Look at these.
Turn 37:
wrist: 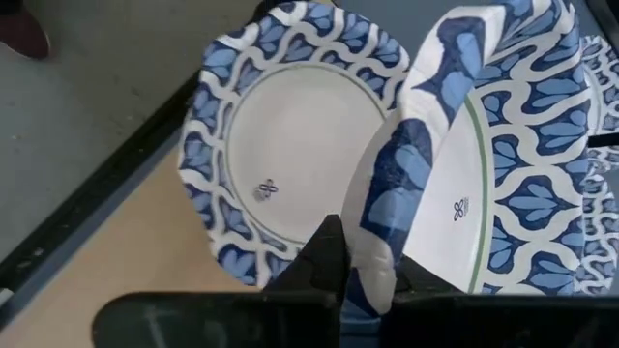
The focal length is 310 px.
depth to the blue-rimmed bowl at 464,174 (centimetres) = 17.0
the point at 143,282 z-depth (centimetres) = 18.2
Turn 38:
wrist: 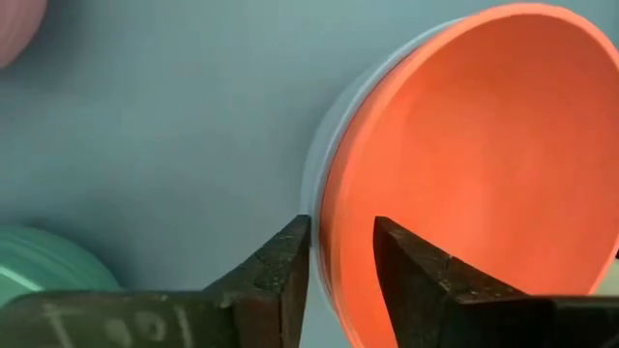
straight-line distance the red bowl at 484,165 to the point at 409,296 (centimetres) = 14.1
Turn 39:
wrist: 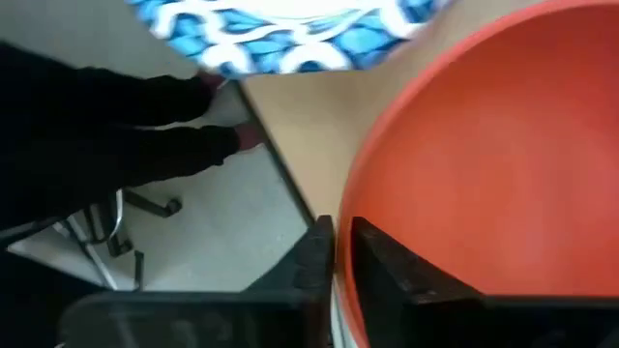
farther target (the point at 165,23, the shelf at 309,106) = shelf at 309,106
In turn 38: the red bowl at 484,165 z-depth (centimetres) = 18.4
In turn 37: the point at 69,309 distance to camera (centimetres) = 16.9
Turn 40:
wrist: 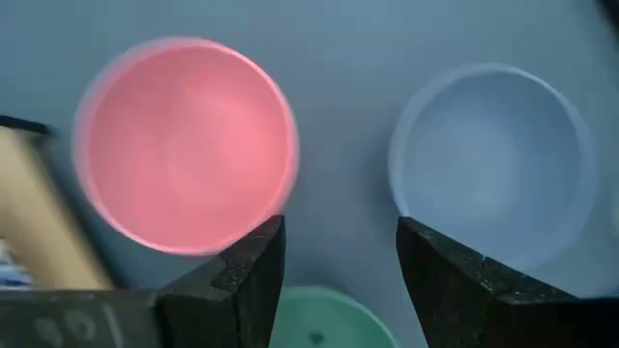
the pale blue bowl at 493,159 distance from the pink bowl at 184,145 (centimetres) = 29.6
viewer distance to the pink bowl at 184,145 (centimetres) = 27.3
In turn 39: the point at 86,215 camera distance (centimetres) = 123.3
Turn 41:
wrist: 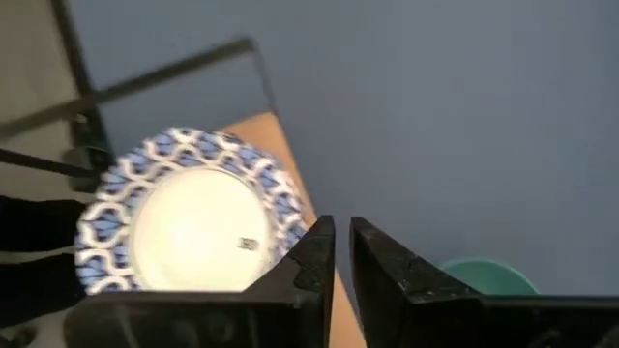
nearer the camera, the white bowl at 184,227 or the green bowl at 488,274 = white bowl
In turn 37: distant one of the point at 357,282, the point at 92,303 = point at 92,303
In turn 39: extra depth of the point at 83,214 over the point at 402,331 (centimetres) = 121.5
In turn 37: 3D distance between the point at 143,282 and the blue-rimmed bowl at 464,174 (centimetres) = 19.5
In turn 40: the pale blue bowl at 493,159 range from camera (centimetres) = 30.8
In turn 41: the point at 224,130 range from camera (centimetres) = 34.5
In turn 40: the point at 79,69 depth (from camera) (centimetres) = 29.1
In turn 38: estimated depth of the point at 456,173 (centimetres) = 18.5
